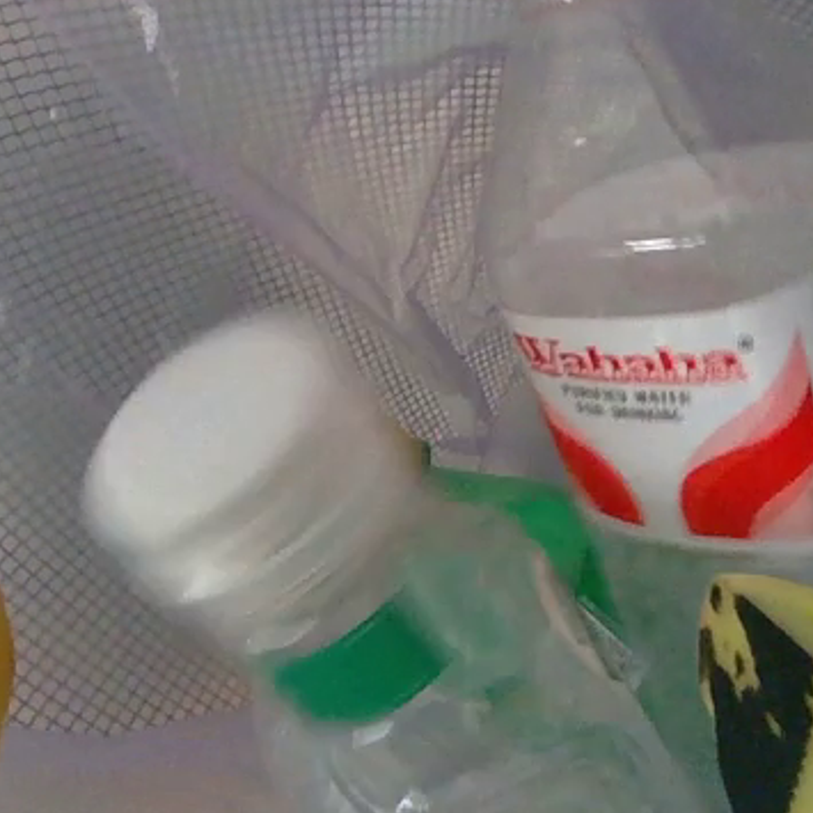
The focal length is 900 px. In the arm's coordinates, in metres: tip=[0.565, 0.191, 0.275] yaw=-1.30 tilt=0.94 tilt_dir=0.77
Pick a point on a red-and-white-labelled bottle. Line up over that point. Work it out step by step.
Red-and-white-labelled bottle: pixel (681, 282)
Where the gripper would land: (637, 606)
Error right in the picture ~ 0.025 m
Error up in the picture ~ 0.047 m
Picture right, in the arm's axes = (cos(yaw), sin(yaw)) = (cos(-1.30), sin(-1.30)) = (0.267, -0.964)
Picture up, in the arm's axes = (-sin(yaw), cos(yaw)) = (0.964, 0.267)
Move = error right * picture right + error up * picture up = 0.025 * (0.267, -0.964) + 0.047 * (0.964, 0.267) = (0.052, -0.012) m
Goal = tip + move = (0.565, 0.191) + (0.052, -0.012) = (0.617, 0.179) m
Length of the move = sqrt(0.052**2 + (-0.012)**2) = 0.053 m
Lined up before the move (within 0.02 m)? 0.053 >= 0.02, so no
